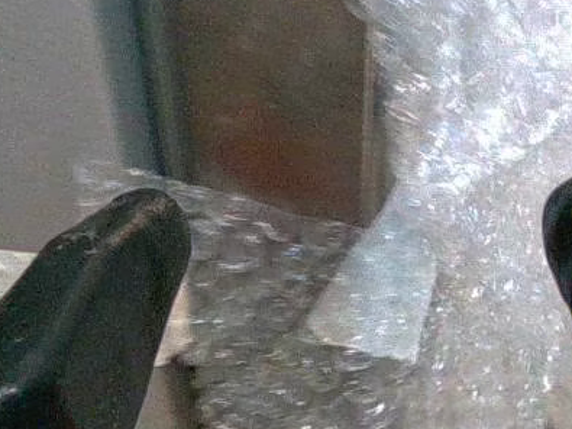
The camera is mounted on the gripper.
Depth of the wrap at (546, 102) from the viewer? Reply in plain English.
Relative to the camera, the wrap at (546, 102) sits at a depth of 12.6 centimeters.
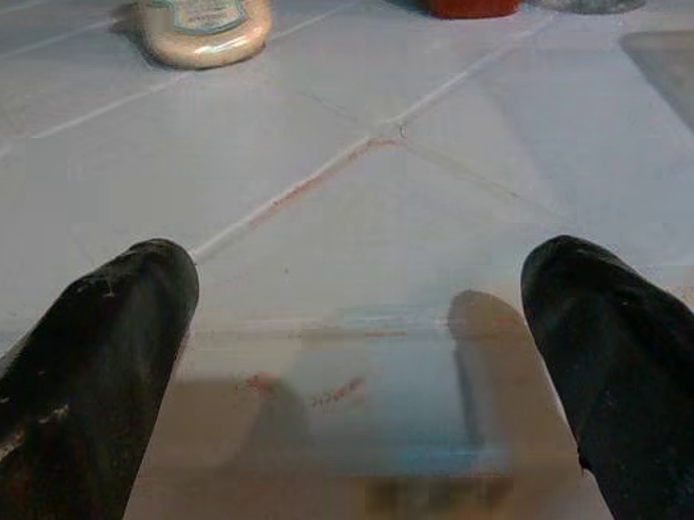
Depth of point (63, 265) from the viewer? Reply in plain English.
Relative to the camera, point (63, 265) sits at a depth of 15.1 centimeters.
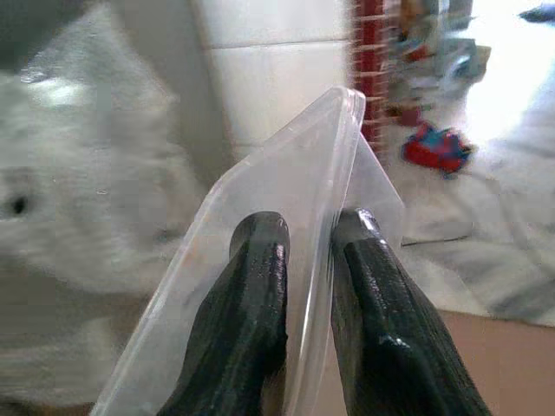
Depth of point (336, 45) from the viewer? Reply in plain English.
Relative to the camera, point (336, 45) sits at a depth of 63.7 centimeters.
